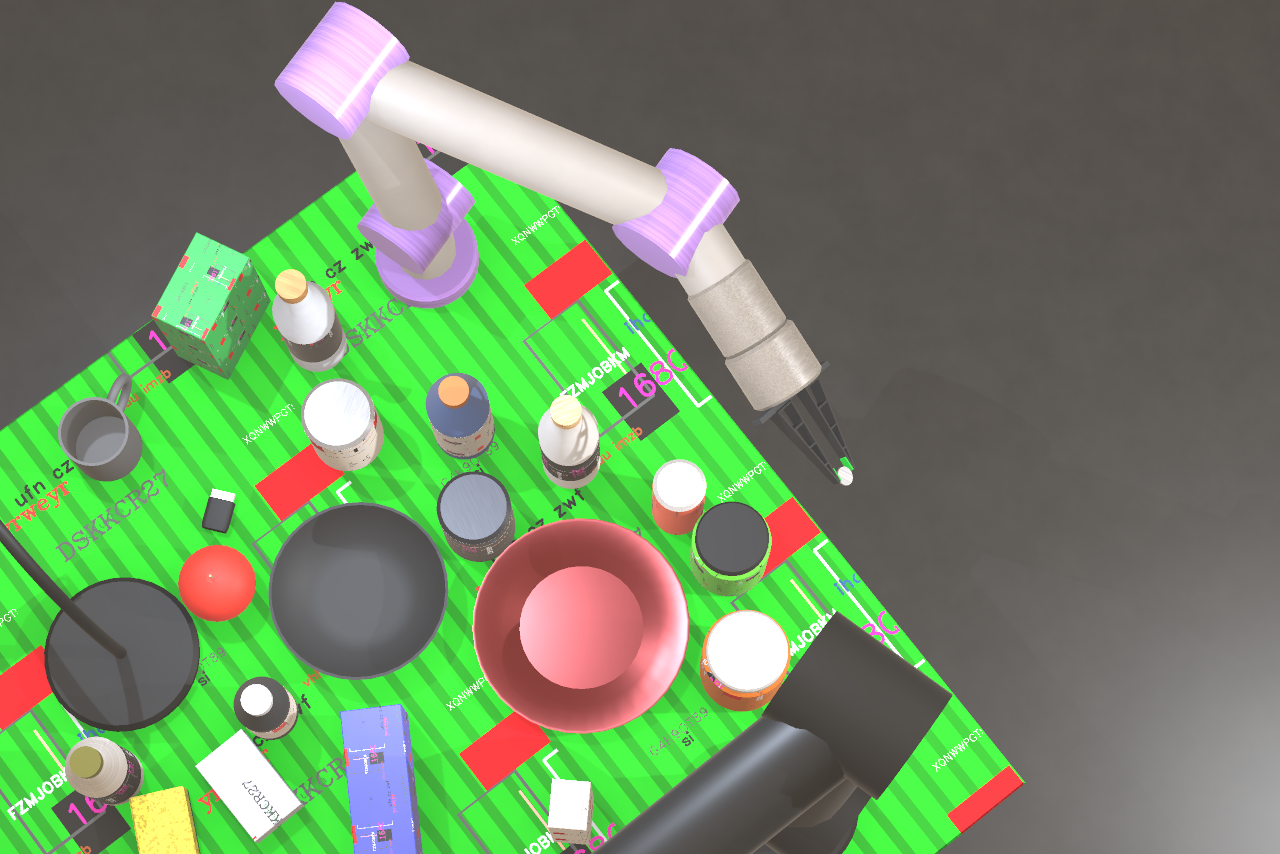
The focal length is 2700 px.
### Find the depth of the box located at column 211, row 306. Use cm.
267 cm

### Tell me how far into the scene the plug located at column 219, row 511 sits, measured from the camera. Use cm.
277 cm

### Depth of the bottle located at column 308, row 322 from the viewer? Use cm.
267 cm

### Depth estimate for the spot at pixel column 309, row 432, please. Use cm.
270 cm

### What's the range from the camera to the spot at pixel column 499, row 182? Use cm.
287 cm

